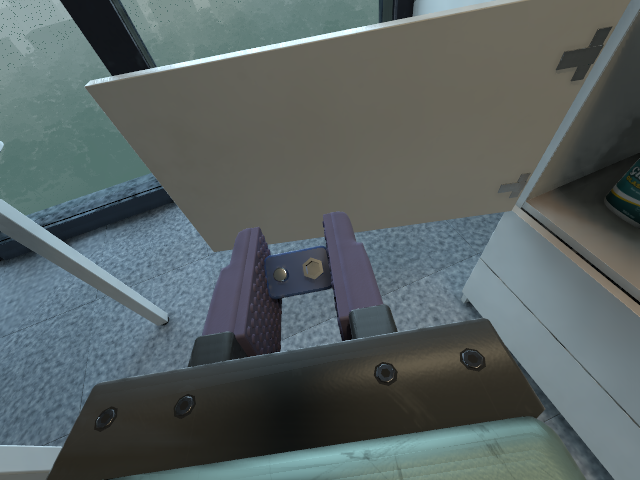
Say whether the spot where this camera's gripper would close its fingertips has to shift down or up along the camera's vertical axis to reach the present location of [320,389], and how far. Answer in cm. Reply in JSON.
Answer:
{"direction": "down", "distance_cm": 2.5}

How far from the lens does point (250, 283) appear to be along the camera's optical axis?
95 millimetres

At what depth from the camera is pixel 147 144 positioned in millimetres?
419

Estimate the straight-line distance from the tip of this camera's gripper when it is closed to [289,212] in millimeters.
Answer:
428

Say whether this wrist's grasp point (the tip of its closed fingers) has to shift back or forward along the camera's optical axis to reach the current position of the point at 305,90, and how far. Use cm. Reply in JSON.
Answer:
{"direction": "forward", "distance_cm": 24.0}

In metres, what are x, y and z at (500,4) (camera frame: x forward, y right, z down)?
(0.312, 0.199, -0.260)

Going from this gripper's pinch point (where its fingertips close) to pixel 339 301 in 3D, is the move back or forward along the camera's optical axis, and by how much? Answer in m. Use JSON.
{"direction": "back", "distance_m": 0.048}

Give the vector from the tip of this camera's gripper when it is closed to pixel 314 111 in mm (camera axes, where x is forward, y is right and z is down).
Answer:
(263, 1, -185)

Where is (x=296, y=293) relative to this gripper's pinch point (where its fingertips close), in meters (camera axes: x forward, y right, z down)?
(-0.021, 0.000, 0.015)

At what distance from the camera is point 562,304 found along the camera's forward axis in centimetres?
56.4

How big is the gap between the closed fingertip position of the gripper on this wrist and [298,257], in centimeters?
1.9

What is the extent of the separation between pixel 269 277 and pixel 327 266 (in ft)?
0.08

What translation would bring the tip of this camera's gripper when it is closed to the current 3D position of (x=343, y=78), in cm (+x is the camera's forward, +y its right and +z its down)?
(23.1, 3.9, -21.3)

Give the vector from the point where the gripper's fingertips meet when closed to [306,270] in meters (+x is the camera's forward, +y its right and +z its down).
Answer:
(-0.024, 0.004, 0.006)

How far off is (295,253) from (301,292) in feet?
0.05

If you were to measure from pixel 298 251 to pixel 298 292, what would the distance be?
0.63 inches

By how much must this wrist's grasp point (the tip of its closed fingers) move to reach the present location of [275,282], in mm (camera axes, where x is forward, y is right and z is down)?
(-20, -9, 11)

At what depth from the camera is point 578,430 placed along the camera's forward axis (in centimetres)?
65.5

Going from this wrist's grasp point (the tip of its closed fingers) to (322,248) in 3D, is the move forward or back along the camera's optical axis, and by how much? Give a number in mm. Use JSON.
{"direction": "back", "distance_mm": 19}

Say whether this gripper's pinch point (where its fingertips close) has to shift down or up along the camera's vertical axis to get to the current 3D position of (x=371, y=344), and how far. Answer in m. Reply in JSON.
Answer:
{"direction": "down", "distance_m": 0.018}
